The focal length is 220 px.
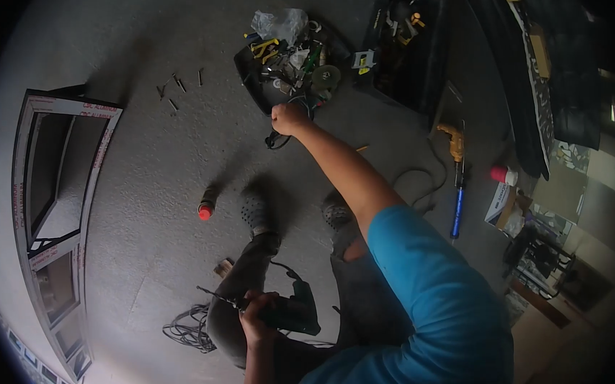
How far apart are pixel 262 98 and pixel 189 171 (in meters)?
0.346

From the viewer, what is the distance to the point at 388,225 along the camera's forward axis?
0.250 metres

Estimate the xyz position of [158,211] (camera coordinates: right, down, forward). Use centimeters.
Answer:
(-56.1, 7.3, 68.8)

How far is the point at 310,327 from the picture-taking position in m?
0.400

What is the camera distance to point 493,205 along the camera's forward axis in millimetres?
1334

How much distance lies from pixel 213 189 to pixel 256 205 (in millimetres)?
166

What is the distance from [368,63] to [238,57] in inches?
15.73

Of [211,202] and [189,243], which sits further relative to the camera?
[189,243]

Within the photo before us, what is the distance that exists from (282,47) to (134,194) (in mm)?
749

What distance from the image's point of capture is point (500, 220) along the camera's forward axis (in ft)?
3.952

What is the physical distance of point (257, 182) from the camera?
0.766 meters

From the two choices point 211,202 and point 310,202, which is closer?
point 211,202

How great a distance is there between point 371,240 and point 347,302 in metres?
0.267

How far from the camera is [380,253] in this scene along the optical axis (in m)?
0.254

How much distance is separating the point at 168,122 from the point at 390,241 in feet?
2.362

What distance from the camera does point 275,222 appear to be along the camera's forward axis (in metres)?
0.838

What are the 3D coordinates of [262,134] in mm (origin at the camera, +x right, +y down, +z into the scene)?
(-153, -192, 712)

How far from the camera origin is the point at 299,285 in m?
0.534

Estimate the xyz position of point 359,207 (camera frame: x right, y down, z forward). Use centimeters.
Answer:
(7.4, 2.3, 31.1)

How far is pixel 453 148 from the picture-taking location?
966 mm
